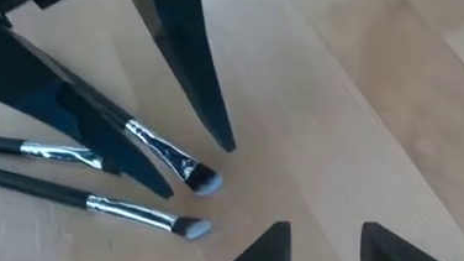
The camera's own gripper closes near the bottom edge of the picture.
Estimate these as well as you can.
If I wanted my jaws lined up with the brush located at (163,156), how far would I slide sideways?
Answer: Left: 6.8 cm.
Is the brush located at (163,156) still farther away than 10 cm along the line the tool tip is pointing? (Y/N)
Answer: N.
